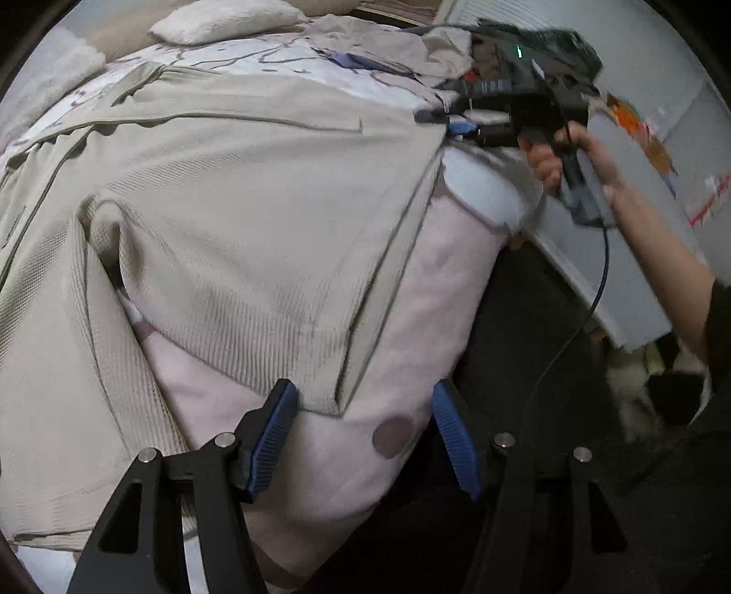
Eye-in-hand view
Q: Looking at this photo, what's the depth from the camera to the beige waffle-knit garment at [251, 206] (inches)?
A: Depth: 5.9 inches.
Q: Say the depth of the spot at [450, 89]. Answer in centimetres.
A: Roughly 40.3 centimetres.
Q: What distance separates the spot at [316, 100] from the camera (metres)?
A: Depth: 0.235 metres.
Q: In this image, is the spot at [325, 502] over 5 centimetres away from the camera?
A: yes
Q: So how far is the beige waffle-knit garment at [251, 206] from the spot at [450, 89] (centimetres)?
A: About 51.6 centimetres apart.
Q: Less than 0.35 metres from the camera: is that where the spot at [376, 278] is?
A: yes
